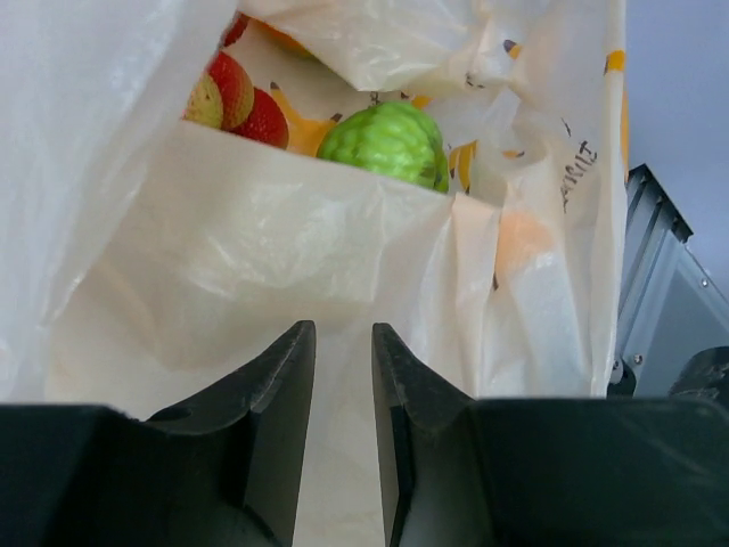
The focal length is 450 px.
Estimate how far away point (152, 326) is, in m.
0.167
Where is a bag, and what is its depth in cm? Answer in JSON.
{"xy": [244, 238], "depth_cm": 17.5}
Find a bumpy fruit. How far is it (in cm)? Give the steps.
Location: (391, 139)
Edge pixels: (340, 123), (444, 153)
Span in the image = sqrt((444 - 340)^2 + (153 - 123)^2) = 108 px
Real span: about 5.7 cm
Distance from the camera = focal length * real span / span in the image = 450 * 5.7 / 108 = 23.8 cm
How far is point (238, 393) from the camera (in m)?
0.085
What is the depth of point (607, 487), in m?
0.031
